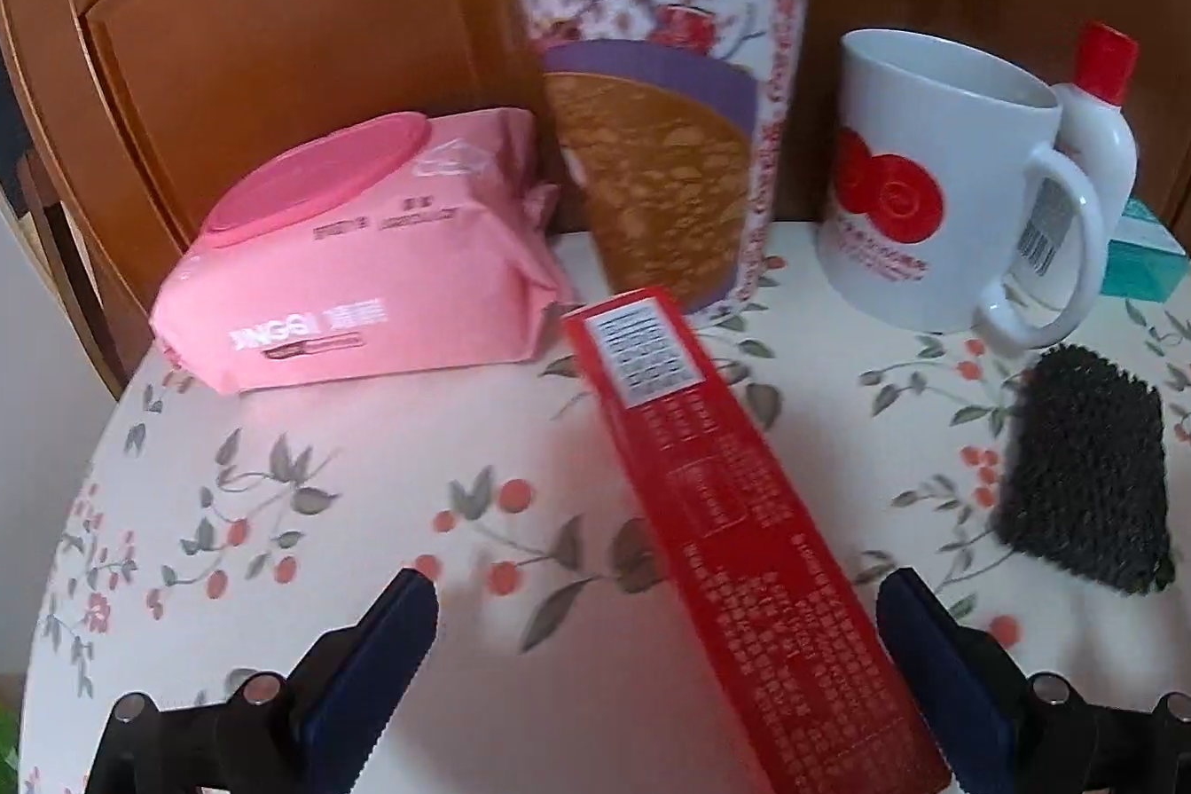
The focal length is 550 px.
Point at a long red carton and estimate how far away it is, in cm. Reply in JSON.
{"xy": [731, 543], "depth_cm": 10.3}
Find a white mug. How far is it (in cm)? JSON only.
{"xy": [935, 187], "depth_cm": 14.3}
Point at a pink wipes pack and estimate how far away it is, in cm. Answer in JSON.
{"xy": [348, 259], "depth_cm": 14.6}
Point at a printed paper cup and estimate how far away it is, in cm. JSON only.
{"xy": [668, 127], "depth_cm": 12.6}
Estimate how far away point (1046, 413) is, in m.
0.146
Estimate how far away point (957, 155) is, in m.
0.132
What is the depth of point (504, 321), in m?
0.170
